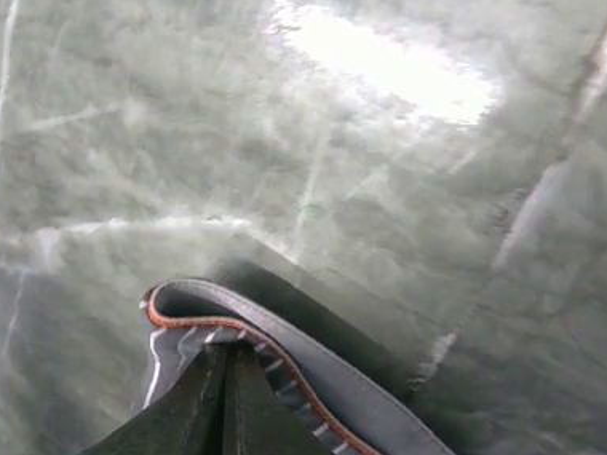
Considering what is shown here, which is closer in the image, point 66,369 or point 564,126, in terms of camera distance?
point 564,126

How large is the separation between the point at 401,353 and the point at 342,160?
0.132 ft

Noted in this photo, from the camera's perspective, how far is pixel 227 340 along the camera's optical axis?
0.139m

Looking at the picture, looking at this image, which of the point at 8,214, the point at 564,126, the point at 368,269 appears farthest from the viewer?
the point at 8,214

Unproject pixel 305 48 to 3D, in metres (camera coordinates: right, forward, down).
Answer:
(0.000, 0.109, -0.030)

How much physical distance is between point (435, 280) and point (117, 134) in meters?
0.080

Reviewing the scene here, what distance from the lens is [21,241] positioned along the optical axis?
191 mm

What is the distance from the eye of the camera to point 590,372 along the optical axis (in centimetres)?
10.5

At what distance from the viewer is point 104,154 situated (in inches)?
5.92

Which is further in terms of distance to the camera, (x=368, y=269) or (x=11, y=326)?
(x=11, y=326)

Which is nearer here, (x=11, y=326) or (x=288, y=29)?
(x=288, y=29)

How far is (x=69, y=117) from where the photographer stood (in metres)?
0.152

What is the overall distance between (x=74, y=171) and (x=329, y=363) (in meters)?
0.084

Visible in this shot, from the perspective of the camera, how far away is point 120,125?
5.63 inches

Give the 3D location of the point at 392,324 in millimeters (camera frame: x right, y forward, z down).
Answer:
(17, 123, 19)

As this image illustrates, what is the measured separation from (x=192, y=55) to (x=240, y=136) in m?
0.018

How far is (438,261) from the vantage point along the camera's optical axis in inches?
4.40

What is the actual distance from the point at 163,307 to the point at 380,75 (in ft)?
0.270

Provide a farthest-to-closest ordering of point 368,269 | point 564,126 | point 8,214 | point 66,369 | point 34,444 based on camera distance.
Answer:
point 34,444, point 66,369, point 8,214, point 368,269, point 564,126

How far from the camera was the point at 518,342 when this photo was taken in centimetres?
11.0

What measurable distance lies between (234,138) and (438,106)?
43 millimetres

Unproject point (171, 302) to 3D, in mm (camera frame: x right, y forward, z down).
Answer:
(-33, 153, 19)

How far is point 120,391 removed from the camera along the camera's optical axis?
0.196 metres
